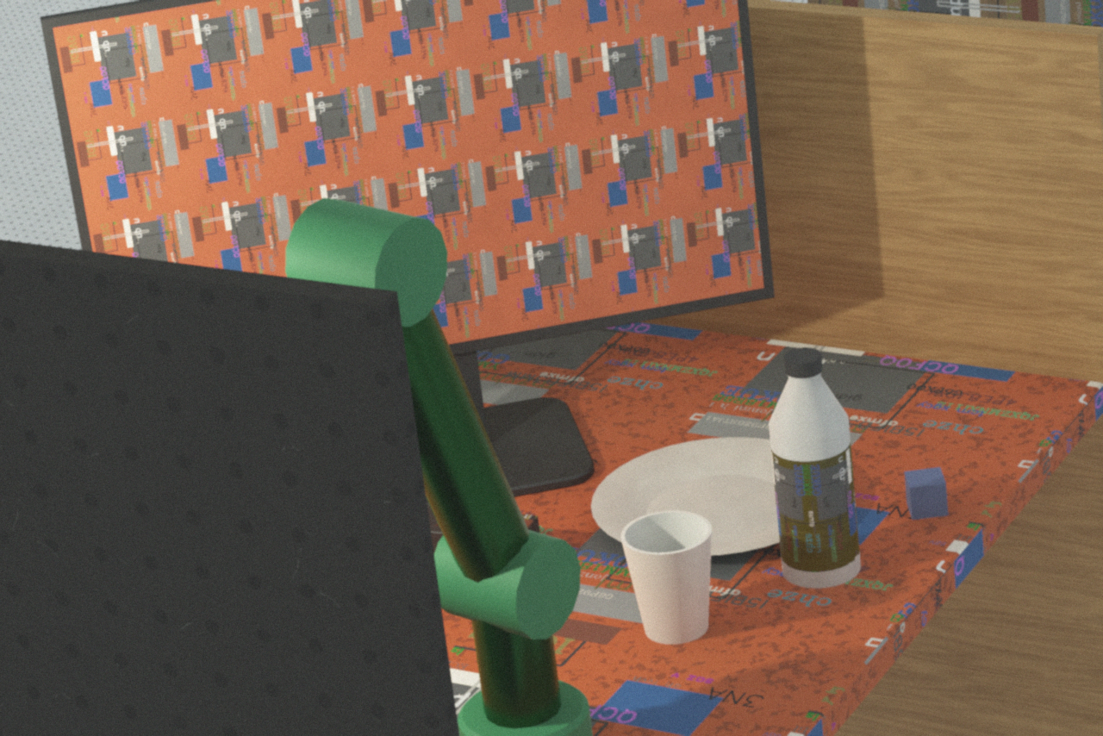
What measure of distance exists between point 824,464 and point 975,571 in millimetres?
527

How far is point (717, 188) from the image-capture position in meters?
3.165

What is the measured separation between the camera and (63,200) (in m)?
6.018

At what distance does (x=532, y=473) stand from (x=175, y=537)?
36.20 inches

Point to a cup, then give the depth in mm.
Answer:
[670, 573], 2865 mm

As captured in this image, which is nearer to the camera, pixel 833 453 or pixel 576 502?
pixel 833 453

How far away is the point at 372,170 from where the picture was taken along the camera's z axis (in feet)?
10.166

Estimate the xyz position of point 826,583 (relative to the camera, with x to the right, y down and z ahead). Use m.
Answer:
(0.224, 0.176, 2.957)

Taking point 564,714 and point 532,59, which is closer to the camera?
point 564,714

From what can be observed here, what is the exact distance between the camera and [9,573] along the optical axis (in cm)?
237.3

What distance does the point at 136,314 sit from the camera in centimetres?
221.8

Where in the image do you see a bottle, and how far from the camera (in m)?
[813, 478], 2.915 m

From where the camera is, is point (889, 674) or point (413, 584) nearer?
point (413, 584)

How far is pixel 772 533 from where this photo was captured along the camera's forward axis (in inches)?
119.27

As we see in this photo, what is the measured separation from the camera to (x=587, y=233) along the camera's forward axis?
10.365 ft

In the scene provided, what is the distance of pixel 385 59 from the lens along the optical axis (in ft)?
10.038

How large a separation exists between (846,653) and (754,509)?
10.04 inches

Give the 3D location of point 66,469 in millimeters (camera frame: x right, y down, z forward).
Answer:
(-307, 64, 2306)

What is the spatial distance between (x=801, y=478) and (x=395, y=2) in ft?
1.739
